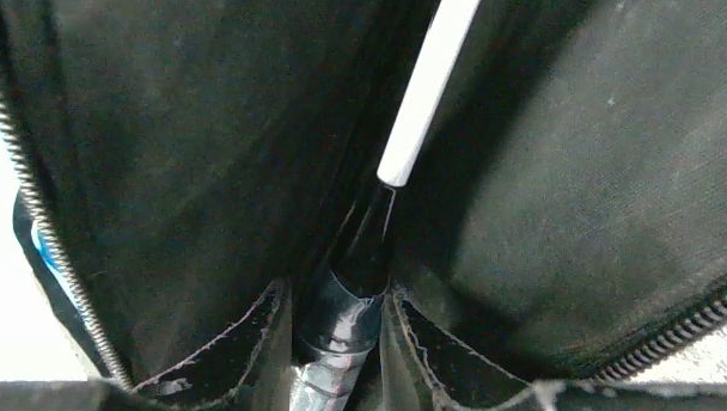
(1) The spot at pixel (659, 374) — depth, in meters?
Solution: 0.192 m
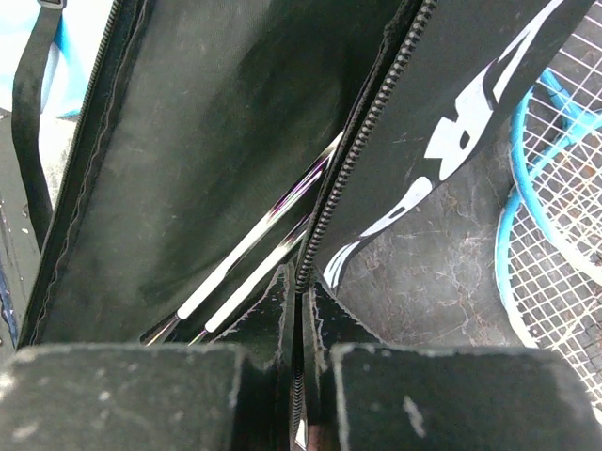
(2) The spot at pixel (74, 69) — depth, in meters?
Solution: 0.300 m
